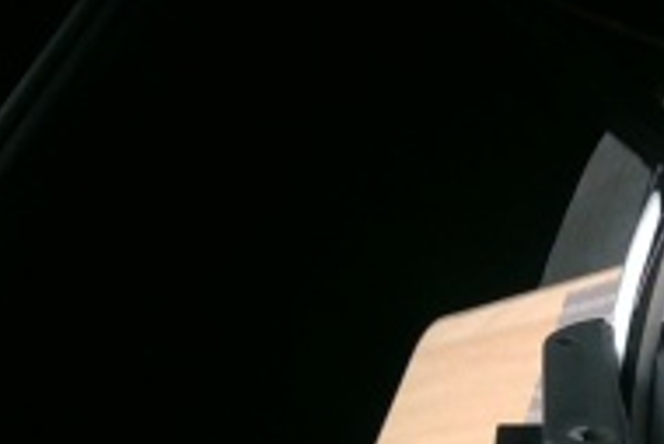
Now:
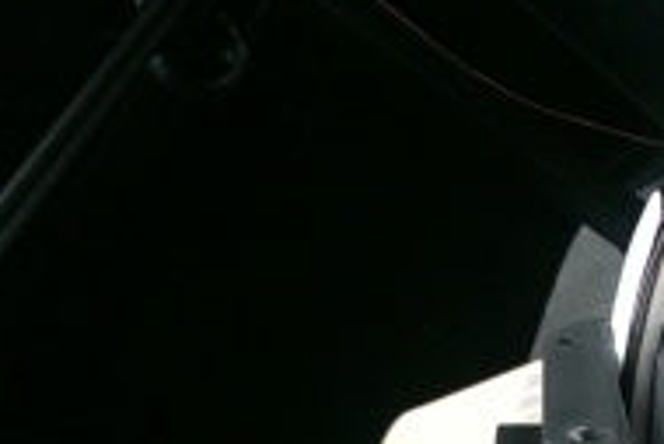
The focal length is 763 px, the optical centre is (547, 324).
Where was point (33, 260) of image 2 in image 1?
[59, 145]
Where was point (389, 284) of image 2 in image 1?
[410, 185]
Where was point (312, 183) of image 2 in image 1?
[335, 77]
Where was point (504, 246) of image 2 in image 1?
[526, 150]
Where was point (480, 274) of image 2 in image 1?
[500, 178]
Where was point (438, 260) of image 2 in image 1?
[459, 162]
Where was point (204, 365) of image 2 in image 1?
[227, 257]
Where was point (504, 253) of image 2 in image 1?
[525, 158]
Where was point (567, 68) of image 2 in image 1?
out of view
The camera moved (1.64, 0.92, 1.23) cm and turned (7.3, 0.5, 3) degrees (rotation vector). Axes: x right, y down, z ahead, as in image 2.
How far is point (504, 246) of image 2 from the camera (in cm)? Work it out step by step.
Same point in image 1: (526, 150)
Lens distortion: small
Corrected for the turn = (526, 150) rotated by (-7.3, -0.5, -3) degrees = (513, 251)
Disparity in x = 513 − 504 = 9 px, too small to triangulate
Depth by eye ≈ 156.3 cm
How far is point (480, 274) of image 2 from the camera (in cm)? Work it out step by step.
Same point in image 1: (500, 178)
Lens distortion: small
Corrected for the turn = (500, 178) rotated by (-7.3, -0.5, -3) degrees = (489, 280)
Disparity in x = 489 − 480 = 9 px, too small to triangulate
Depth by eye ≈ 150.1 cm
